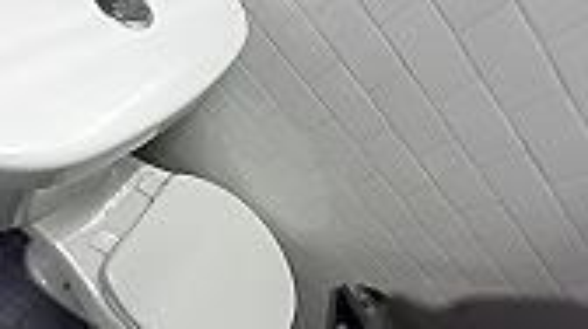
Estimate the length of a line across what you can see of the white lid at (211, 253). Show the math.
Physical span ≈ 38.4 cm
Edge pixels: (117, 253), (281, 253)
Span in the image = 281 - 117 = 164 px
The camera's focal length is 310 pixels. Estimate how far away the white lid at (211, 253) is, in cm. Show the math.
Distance = focal length * physical span / span in the image = 310 * 38.4 / 164 = 72.6 cm
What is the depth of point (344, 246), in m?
0.79
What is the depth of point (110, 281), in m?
0.56
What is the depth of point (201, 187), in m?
0.74
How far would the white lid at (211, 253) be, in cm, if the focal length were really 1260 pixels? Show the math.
Distance = focal length * physical span / span in the image = 1260 * 38.4 / 164 = 295.0 cm
